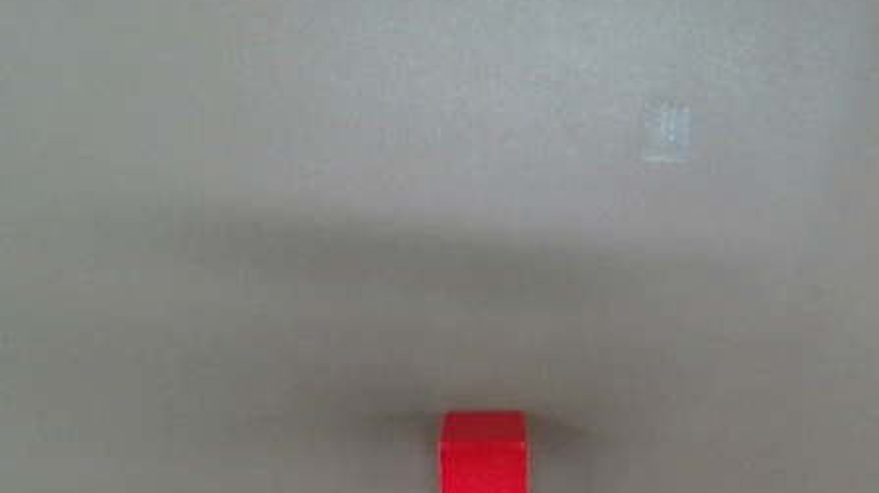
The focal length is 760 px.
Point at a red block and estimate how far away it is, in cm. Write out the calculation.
Pixel: (480, 440)
Opposite edges: (441, 465), (526, 465)
Span in pixels = 526 - 441 = 85 px
Physical span ≈ 4.7 cm
Distance = focal length × physical span / span in pixels = 760 × 4.7 / 85 = 42.0 cm
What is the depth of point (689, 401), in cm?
46.6
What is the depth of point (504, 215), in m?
0.434
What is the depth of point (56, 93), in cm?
41.7
